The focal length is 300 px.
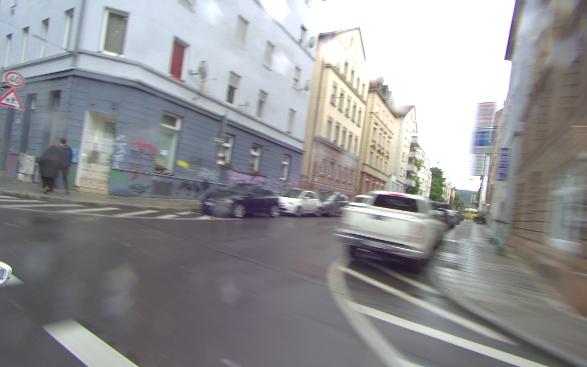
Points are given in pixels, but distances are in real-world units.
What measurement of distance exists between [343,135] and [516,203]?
19.2 m

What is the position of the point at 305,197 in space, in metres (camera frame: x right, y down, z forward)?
(0.65, 0.33, 18.12)

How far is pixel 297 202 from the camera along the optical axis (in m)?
16.3

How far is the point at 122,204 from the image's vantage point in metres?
10.8

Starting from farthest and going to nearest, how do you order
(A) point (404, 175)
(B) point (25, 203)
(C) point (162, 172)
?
(A) point (404, 175), (C) point (162, 172), (B) point (25, 203)

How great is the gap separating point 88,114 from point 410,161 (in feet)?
199

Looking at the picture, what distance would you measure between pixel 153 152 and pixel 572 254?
14.2 meters

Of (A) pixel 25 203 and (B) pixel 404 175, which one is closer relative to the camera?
(A) pixel 25 203

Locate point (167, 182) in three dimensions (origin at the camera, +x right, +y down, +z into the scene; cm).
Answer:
(-615, -42, 1456)

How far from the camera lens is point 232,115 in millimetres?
17332

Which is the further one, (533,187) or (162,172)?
(162,172)

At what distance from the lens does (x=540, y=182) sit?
9.59m

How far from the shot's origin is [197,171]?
51.0 feet

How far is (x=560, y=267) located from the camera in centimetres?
616

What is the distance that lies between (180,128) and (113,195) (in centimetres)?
426

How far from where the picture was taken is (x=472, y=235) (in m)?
19.3

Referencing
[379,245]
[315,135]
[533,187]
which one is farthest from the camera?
[315,135]

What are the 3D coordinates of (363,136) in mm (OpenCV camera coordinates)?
(8819, -6882, 39045)

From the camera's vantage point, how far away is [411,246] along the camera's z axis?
616 cm

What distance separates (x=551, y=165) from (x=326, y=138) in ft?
68.3

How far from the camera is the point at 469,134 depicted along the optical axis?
739cm

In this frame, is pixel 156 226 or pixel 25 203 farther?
pixel 25 203

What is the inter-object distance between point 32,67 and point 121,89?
616cm
